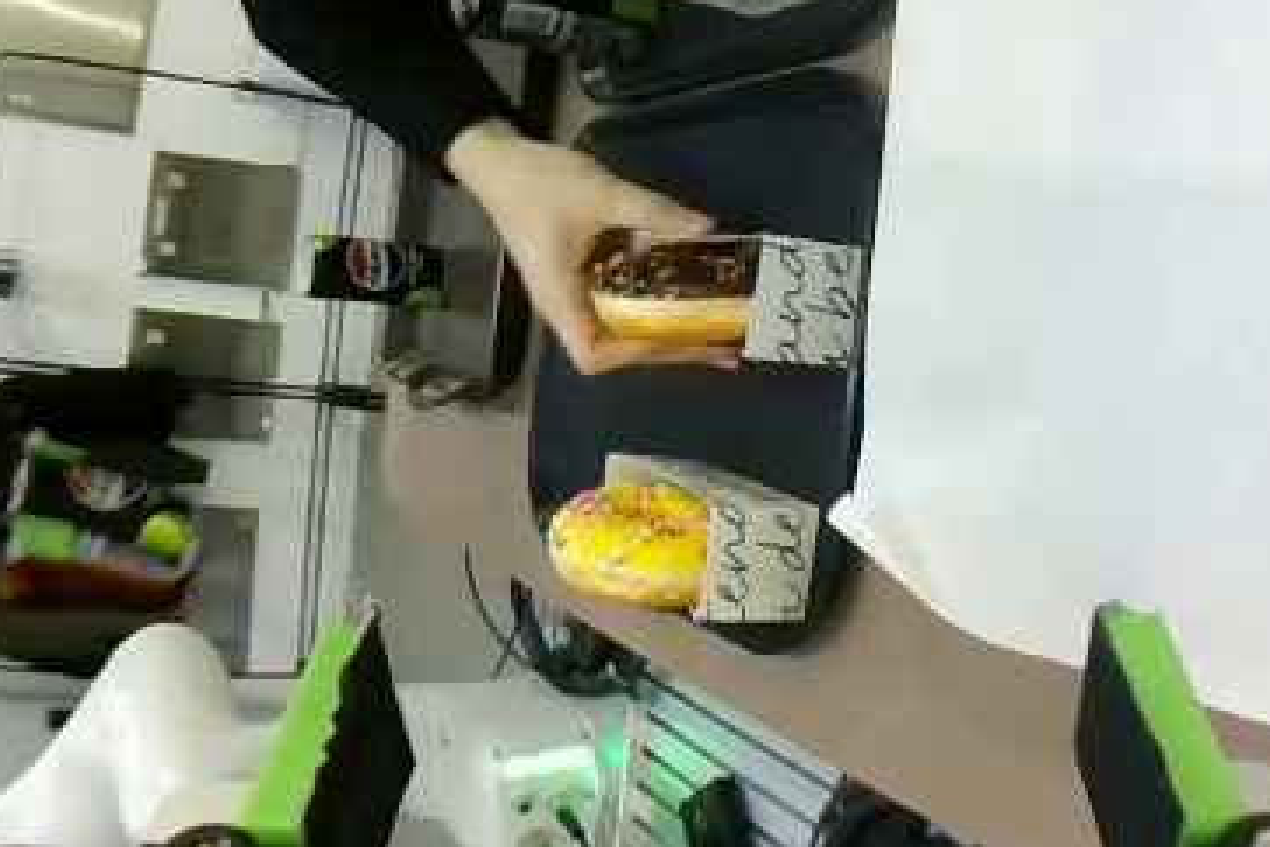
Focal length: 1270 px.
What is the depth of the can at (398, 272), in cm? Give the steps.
Real size ≈ 10.7 cm
Edge pixels: (314, 264), (446, 278)
Size in the image = √((446 - 314)² + (278 - 264)²) = 133 px
Depth = focal length × real size / size in the image = 1270 × 10.7 / 133 = 102.2 cm
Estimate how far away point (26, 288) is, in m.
3.56
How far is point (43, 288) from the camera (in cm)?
358.0
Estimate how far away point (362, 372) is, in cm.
399.1
